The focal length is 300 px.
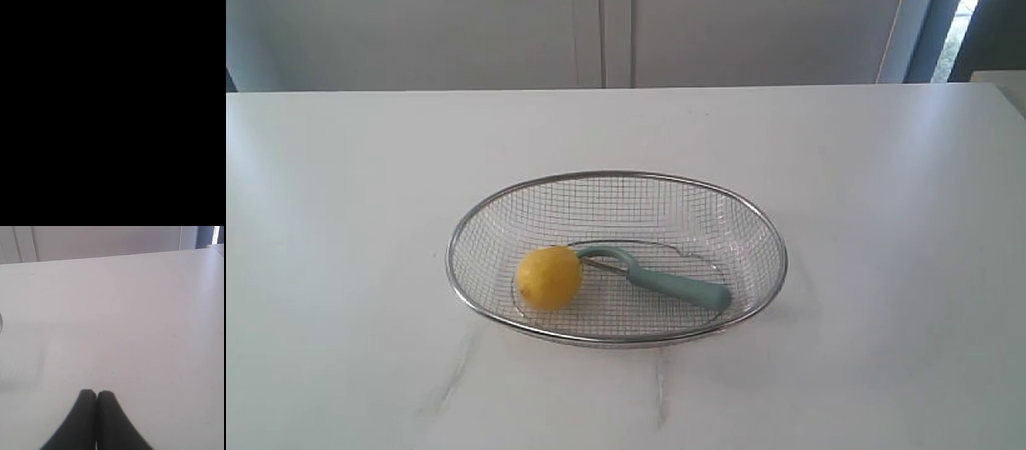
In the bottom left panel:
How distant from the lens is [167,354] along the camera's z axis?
0.39 m

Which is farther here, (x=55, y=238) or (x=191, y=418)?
(x=55, y=238)

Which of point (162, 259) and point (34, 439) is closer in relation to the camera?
point (34, 439)

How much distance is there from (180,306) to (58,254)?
0.64m

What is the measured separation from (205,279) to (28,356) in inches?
13.40

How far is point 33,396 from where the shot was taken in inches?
13.46

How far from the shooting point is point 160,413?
0.31 m

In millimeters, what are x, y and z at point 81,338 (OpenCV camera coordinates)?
(-44, 0, 429)

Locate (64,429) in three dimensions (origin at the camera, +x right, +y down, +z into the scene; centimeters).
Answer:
(-1.3, 2.6, 8.5)

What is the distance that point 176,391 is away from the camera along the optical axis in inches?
13.08

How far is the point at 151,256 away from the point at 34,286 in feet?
0.85

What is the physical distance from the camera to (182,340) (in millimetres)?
404

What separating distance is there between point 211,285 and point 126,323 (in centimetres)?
17.8

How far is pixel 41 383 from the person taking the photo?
14.18 inches

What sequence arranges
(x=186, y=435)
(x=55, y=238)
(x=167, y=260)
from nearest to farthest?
(x=186, y=435)
(x=167, y=260)
(x=55, y=238)

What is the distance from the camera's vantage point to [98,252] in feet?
3.28

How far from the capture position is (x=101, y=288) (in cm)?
55.2

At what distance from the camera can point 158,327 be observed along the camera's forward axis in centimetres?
43.5

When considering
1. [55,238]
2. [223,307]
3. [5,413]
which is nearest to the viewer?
[5,413]

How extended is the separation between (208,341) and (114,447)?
1.131 feet

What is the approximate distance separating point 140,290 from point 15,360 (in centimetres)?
25.0

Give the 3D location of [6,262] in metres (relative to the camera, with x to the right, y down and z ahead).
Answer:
(-0.358, -0.255, 0.995)

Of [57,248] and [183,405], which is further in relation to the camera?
[57,248]
